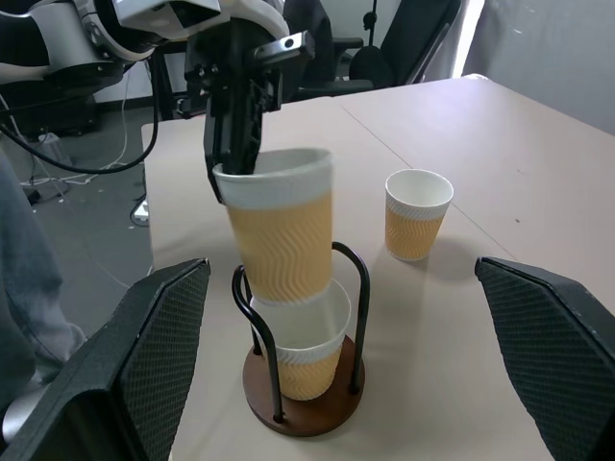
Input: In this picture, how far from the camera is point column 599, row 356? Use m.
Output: ~0.062 m
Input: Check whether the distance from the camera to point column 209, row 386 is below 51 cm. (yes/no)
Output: yes
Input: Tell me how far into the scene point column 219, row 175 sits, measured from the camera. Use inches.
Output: ~8.2 in
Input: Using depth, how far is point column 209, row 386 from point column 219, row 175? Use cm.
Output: ~19.3 cm
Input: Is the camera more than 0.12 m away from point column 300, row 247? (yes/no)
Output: yes
